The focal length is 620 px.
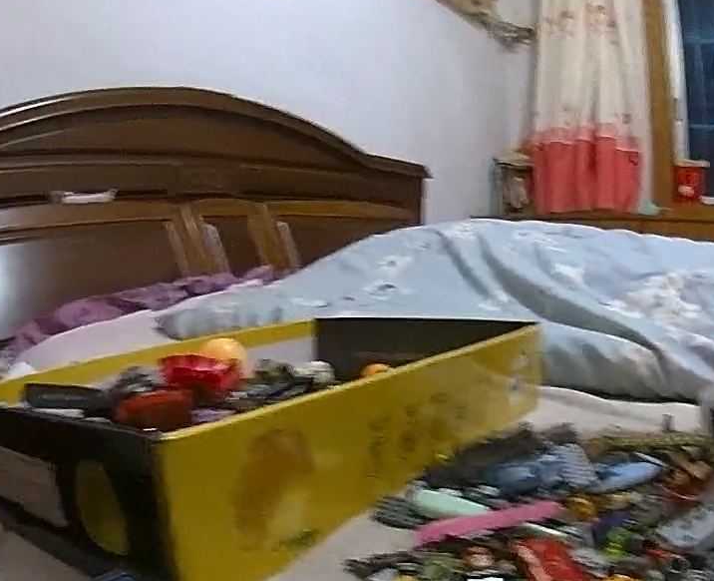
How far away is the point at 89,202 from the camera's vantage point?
1274mm

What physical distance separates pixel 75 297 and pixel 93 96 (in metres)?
0.484

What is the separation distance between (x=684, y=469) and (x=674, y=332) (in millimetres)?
375

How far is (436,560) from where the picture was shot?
0.282 m

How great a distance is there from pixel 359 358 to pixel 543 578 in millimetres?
539

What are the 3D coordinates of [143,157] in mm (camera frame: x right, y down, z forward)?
(-523, -347, 1420)

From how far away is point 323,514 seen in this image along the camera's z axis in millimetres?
331

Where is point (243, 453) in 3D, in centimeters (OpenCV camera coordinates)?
(-5.5, 7.5, 27.9)

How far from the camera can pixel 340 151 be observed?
199.0 cm

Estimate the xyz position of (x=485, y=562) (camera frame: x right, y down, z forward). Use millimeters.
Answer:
(61, 130, 268)

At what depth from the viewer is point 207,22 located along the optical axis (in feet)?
5.330

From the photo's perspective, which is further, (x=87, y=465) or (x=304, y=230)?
(x=304, y=230)

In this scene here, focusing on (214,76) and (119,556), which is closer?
(119,556)

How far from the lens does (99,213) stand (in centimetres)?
128.1

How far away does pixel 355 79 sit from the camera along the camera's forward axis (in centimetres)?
215.4

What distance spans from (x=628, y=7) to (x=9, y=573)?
3.172 metres

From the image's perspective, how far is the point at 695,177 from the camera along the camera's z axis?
2.592 metres

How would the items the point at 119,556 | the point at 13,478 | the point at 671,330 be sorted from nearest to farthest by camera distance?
1. the point at 119,556
2. the point at 13,478
3. the point at 671,330

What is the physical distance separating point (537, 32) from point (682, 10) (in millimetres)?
781

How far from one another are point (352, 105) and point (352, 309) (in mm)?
1353

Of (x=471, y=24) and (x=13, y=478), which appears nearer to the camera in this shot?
(x=13, y=478)

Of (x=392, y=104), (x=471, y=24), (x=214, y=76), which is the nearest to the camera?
(x=214, y=76)

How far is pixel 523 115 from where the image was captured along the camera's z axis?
3030mm
